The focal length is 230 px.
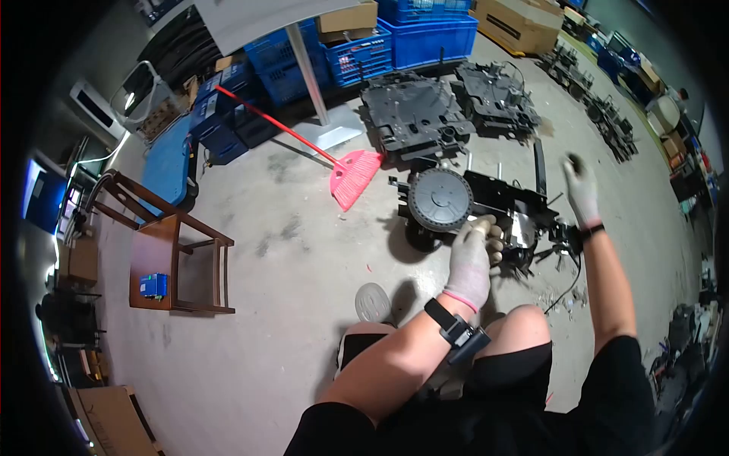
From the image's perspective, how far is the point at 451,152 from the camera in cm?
102.7

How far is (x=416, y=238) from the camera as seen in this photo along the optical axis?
0.891 m

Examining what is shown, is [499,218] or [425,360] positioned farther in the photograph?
[499,218]

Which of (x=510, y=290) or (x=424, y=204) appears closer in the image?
(x=424, y=204)

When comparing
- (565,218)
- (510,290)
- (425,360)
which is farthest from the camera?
(510,290)

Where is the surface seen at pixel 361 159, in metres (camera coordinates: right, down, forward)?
(-0.075, -0.374, 0.994)

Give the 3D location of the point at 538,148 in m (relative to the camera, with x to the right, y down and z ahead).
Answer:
(0.502, -0.296, 0.557)

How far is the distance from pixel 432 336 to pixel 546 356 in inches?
12.43

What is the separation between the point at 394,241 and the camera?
0.928 meters

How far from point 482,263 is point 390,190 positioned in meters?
0.761

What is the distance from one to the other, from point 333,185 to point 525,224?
2.482 feet

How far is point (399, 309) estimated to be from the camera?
2.970ft

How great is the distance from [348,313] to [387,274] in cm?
21.8

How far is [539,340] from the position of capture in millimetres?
357

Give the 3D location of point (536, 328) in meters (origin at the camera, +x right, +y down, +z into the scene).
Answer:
(0.315, 0.170, 0.365)

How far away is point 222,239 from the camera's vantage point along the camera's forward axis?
90.8 centimetres

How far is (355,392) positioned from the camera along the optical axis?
266 mm

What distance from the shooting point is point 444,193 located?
21.87 inches

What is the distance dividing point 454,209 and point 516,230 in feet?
0.625

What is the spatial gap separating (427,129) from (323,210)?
22.37 inches

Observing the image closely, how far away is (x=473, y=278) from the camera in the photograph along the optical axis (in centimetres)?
29.3

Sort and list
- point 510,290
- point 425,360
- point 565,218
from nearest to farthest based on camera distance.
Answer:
point 425,360
point 565,218
point 510,290
